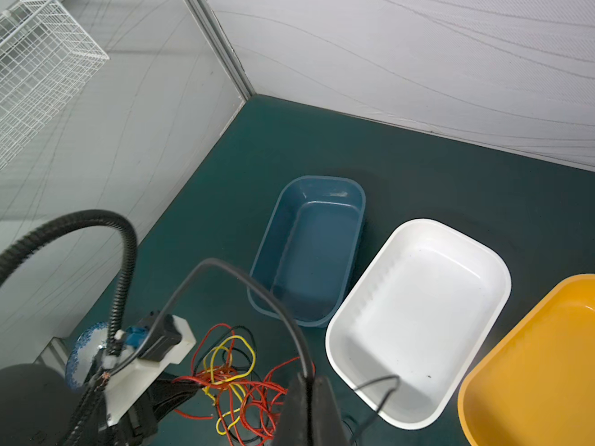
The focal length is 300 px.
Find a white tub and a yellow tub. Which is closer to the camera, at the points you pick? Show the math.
White tub: at (415, 316), depth ≈ 45.2 cm
Yellow tub: at (592, 401), depth ≈ 35.0 cm
Comparison: 35.0 < 45.2
Answer: yellow tub
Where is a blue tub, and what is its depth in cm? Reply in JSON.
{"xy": [304, 258], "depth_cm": 55.8}
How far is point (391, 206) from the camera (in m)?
0.556
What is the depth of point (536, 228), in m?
0.460
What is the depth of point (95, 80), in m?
0.580
